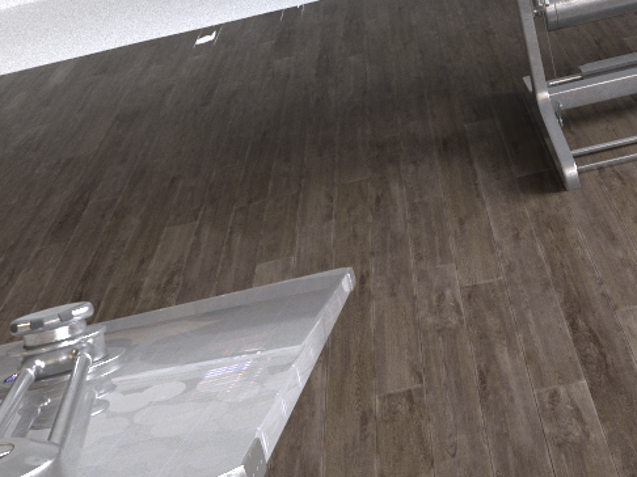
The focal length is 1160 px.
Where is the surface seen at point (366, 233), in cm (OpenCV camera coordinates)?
(14, -1, 327)

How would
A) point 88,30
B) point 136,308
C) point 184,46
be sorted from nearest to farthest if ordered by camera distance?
point 136,308, point 184,46, point 88,30

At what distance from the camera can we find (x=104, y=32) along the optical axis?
667 cm

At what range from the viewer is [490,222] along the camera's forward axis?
3.12m

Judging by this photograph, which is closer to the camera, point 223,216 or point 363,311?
point 363,311

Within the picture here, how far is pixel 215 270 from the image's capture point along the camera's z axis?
10.9 ft

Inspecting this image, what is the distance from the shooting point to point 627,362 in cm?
237

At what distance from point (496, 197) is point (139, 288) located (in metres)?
1.04

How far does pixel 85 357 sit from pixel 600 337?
1.50m

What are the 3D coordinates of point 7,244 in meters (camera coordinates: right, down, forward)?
(-1.02, 0.01, 3.93)

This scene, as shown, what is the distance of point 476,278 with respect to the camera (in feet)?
9.39

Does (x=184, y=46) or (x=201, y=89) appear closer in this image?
(x=201, y=89)

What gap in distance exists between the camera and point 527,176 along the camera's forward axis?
131 inches

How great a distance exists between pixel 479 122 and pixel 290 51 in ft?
5.38

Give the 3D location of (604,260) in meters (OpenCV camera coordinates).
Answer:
(0.69, 0.05, 2.77)

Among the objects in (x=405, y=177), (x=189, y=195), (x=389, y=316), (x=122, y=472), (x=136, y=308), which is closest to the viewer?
(x=122, y=472)

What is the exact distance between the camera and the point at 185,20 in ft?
21.1

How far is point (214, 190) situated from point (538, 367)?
1.71 m

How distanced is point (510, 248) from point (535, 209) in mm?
223

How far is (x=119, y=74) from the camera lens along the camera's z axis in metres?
5.67

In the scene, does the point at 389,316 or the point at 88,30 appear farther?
the point at 88,30

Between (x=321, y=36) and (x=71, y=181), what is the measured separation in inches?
61.1

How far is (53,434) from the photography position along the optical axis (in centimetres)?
89
